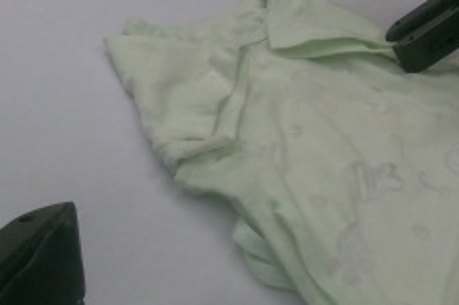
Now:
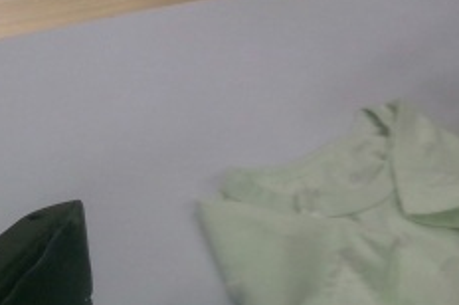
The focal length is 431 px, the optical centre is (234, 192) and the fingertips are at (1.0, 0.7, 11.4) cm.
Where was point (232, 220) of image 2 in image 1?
[129, 44]
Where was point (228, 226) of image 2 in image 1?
[126, 48]
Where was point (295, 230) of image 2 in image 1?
[175, 46]
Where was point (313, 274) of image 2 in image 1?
[187, 73]
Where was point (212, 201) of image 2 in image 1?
[114, 36]
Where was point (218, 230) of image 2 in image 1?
[118, 52]
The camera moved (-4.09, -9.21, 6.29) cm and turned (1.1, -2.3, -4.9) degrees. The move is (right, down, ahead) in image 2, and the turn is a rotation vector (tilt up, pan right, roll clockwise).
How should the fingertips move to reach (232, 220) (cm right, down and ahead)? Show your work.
Same point in image 1: (129, 44)
Lens distortion: small
With the camera's turn undone = (129, 44) rotated by (-1.1, 2.3, 4.9) degrees = (160, 47)
Shift in y = 47 - 220 = -173 px
Pixels from centre = 47 - 192 = -145 px
Depth = (focal length * move down - pixels from centre * move ahead) / shift = (431 * (-9.21) - (-145) * 6.29) / (-173) = (-3969.51 - (-912.05)) / (-173) = -3057.46 / (-173) = 17.7 cm
Right of the camera = (x - centre x) * depth / focal length = (232 - 234) * 17.7 / 431 = -0.1 cm
Down from the camera = (y - centre y) * depth / focal length = (220 - 192) * 17.7 / 431 = 1.1 cm
Offset = (right, down, depth) - fingertips = (-0.1, 1.1, 17.7) - (1.0, 0.7, 11.4) = (-1.1, 0.4, 6.3) cm
Is that point where the fingertips would close? no
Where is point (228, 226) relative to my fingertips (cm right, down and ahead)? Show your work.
Same point in image 1: (126, 48)
Lens distortion: small
With the camera's turn undone = (126, 48) rotated by (-1.1, 2.3, 4.9) degrees = (157, 51)
Shift in y = 51 - 226 = -175 px
Pixels from centre = 51 - 192 = -141 px
Depth = (focal length * move down - pixels from centre * move ahead) / shift = (431 * (-9.21) - (-141) * 6.29) / (-175) = (-3969.51 - (-886.89)) / (-175) = -3082.62 / (-175) = 17.6 cm
Right of the camera = (x - centre x) * depth / focal length = (228 - 234) * 17.6 / 431 = -0.2 cm
Down from the camera = (y - centre y) * depth / focal length = (226 - 192) * 17.6 / 431 = 1.4 cm
Offset = (right, down, depth) - fingertips = (-0.2, 1.4, 17.6) - (1.0, 0.7, 11.4) = (-1.2, 0.7, 6.2) cm
Is that point where the fingertips would close? no
